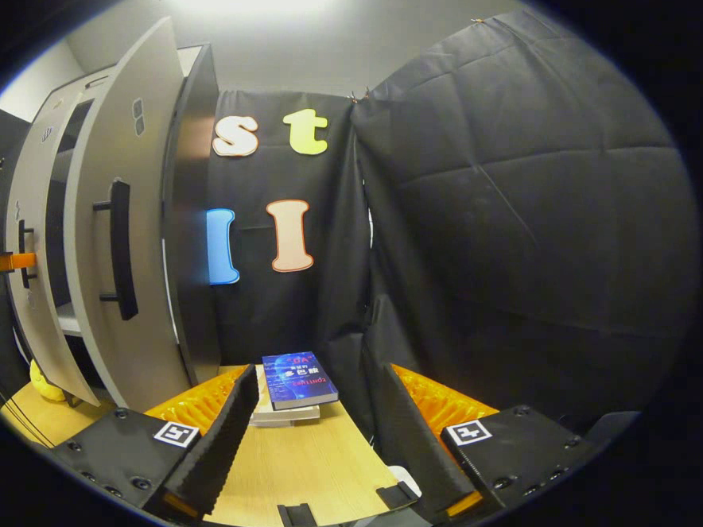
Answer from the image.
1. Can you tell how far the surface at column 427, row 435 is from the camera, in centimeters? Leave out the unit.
7.1
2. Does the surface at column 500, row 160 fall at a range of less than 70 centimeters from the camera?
yes
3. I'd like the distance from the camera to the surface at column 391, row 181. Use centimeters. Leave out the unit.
84.8
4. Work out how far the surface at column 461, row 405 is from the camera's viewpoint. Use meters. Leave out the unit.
0.091
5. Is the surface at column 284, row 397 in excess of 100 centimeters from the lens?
no
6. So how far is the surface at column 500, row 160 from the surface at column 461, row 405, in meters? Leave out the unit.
0.589
